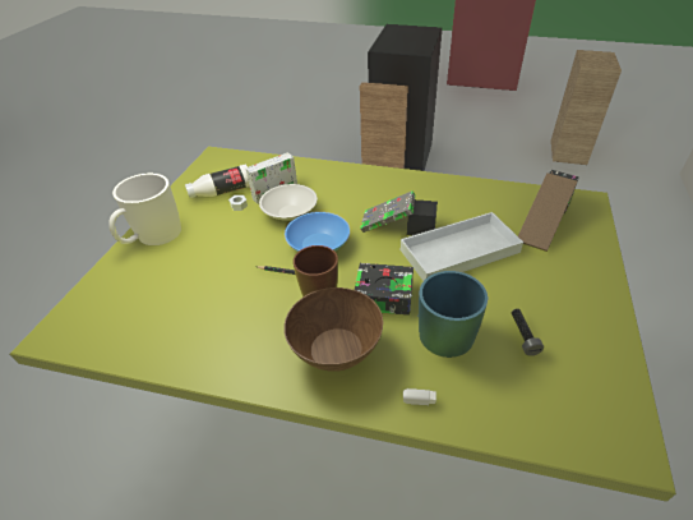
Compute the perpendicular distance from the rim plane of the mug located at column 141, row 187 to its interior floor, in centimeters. 10.4 cm
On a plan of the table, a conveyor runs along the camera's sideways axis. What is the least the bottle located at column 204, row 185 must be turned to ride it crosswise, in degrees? 67 degrees
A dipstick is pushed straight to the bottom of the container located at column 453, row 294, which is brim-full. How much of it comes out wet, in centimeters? 8.7 cm
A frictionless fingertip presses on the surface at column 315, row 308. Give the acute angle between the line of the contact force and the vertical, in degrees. 64 degrees
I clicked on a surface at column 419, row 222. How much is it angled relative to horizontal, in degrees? 90 degrees
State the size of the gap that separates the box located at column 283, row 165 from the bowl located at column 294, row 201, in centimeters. 1.0 cm
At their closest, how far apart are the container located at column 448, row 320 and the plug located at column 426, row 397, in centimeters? 7.1 cm
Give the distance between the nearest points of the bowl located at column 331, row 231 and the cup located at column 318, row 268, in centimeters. 5.3 cm
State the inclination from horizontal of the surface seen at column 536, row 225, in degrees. 26 degrees
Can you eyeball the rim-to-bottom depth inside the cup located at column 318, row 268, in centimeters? 9.1 cm
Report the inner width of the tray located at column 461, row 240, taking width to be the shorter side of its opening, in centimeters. 9.7 cm
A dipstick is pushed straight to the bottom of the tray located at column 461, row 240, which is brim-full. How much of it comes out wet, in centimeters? 2.3 cm
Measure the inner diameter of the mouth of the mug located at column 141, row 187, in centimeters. 8.9 cm
